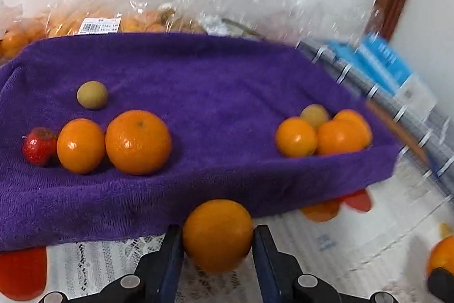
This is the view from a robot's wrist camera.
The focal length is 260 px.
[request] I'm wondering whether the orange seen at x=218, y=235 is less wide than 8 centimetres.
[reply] Yes
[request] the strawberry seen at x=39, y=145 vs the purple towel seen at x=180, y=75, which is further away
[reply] The purple towel
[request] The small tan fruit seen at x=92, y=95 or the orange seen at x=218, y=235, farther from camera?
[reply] The small tan fruit
